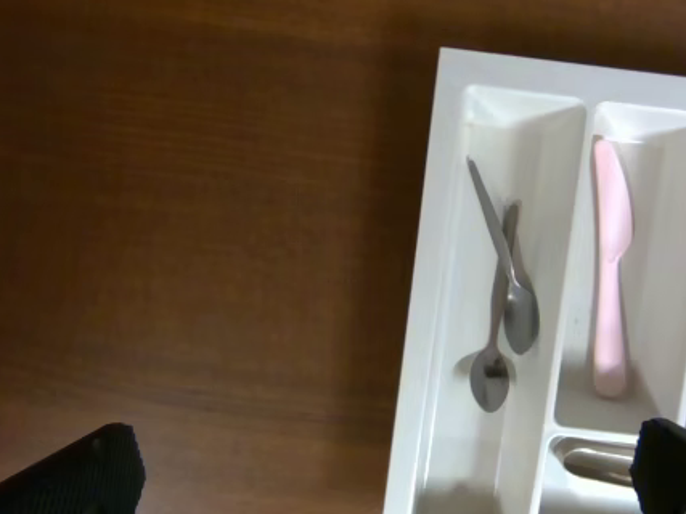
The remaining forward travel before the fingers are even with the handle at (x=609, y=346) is 22.6 centimeters.
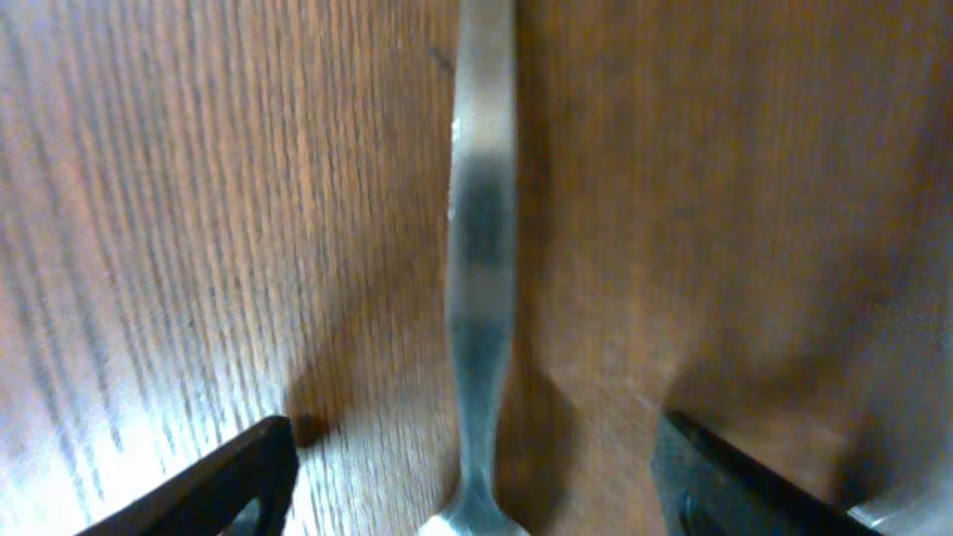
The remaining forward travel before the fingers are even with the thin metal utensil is 1.1 centimeters.
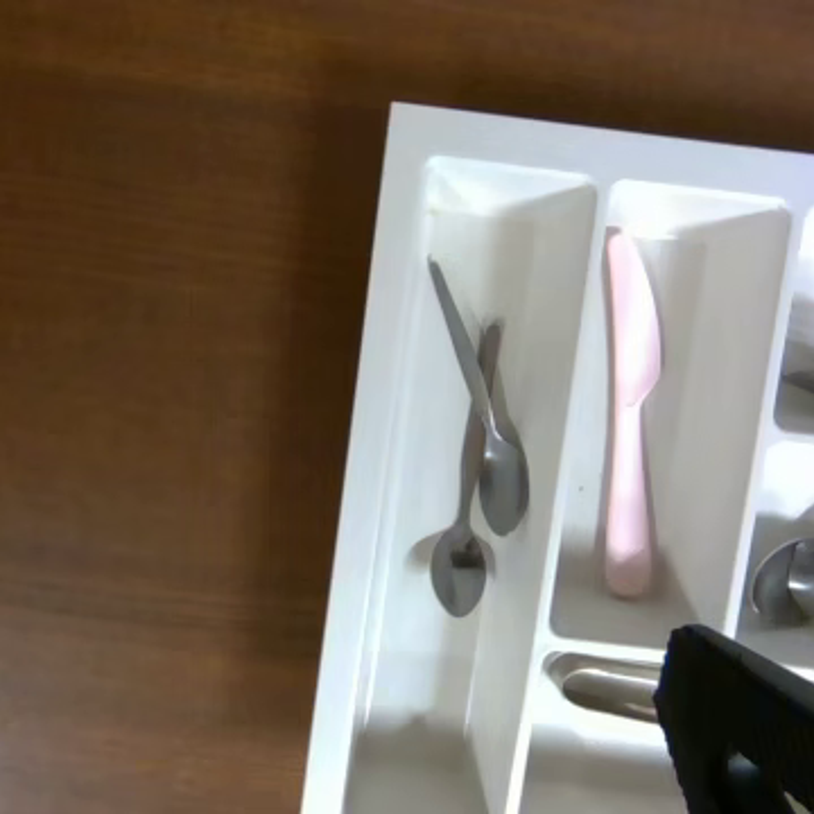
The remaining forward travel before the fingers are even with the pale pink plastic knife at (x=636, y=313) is 26.5 centimeters.
